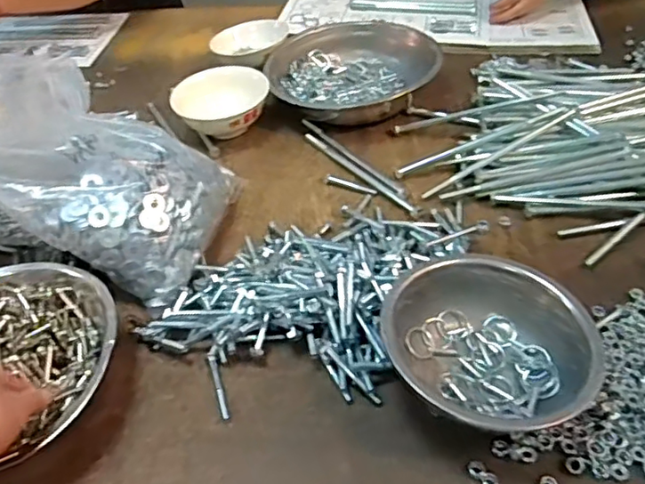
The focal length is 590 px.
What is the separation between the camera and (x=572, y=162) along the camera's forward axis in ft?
2.473

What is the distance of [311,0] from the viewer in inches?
46.57

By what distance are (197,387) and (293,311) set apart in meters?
0.115

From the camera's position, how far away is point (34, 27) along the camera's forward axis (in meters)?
1.231

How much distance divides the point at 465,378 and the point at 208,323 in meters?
0.249

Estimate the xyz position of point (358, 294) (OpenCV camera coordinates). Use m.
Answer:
(0.034, 0.051, 0.579)

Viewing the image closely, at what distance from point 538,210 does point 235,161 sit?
406 millimetres

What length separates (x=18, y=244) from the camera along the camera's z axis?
2.144 ft

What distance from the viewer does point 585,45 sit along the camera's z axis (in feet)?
3.269

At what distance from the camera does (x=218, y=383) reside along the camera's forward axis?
22.03 inches

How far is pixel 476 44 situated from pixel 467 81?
0.373ft

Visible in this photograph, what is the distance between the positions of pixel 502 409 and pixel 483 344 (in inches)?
2.78

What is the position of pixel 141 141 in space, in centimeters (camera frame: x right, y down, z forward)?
(-20.2, -11.2, 65.0)

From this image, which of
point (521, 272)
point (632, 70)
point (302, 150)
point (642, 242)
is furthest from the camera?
point (632, 70)

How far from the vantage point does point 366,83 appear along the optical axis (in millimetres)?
953

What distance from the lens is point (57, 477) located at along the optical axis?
502 millimetres

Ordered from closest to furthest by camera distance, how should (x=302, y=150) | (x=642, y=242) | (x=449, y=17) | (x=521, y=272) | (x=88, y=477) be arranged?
(x=88, y=477) → (x=521, y=272) → (x=642, y=242) → (x=302, y=150) → (x=449, y=17)

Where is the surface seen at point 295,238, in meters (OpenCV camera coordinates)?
(-0.031, -0.004, 0.682)

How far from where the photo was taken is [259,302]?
0.582 metres

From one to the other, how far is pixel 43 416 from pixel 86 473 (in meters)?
0.068

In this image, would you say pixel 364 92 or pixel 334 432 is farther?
pixel 364 92

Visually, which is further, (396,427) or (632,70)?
(632,70)
